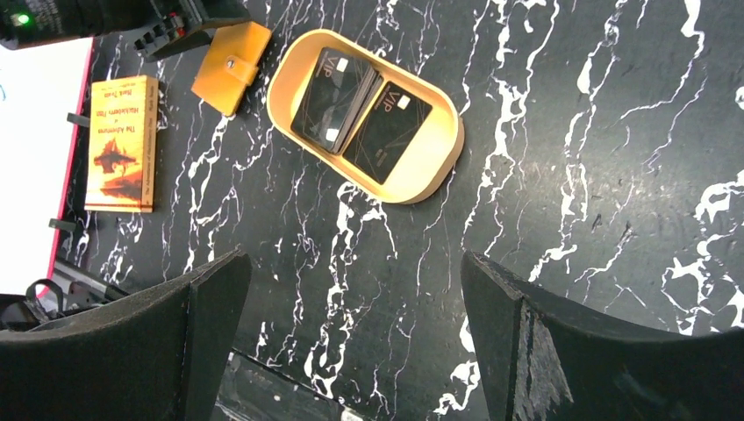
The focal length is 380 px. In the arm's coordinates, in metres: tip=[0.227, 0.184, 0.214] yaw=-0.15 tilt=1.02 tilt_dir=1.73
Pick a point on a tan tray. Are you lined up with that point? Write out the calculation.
Tan tray: pixel (422, 168)
Going straight down, the gripper lands at: (462, 249)
Offset right in the picture ≈ -0.032 m
Offset up in the picture ≈ 0.072 m
Picture right, in the arm's axes = (cos(yaw), sin(yaw)) = (cos(-0.15), sin(-0.15)) = (0.989, -0.149)
Picture up, in the arm's axes = (-sin(yaw), cos(yaw)) = (0.149, 0.989)
Move = offset right × picture right + offset up × picture up = -0.032 × (0.989, -0.149) + 0.072 × (0.149, 0.989) = (-0.021, 0.076) m
Target = tip + move = (0.227, 0.184) + (-0.021, 0.076) = (0.206, 0.260) m
Distance to move = √((-0.021)² + 0.076²) = 0.079 m
Lined up (within 0.02 m)? 0.079 ≥ 0.02, so no
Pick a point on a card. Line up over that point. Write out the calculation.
Card: pixel (394, 120)
Going straight down, the gripper lands at: (462, 249)
Offset right in the picture ≈ -0.058 m
Offset up in the picture ≈ 0.120 m
Picture right, in the arm's axes = (cos(yaw), sin(yaw)) = (cos(-0.15), sin(-0.15)) = (0.989, -0.149)
Picture up, in the arm's axes = (-sin(yaw), cos(yaw)) = (0.149, 0.989)
Move = offset right × picture right + offset up × picture up = -0.058 × (0.989, -0.149) + 0.120 × (0.149, 0.989) = (-0.039, 0.127) m
Target = tip + move = (0.227, 0.184) + (-0.039, 0.127) = (0.188, 0.311) m
Distance to move = √((-0.039)² + 0.127²) = 0.133 m
Lined up before moving (within 0.02 m)? 0.133 ≥ 0.02, so no
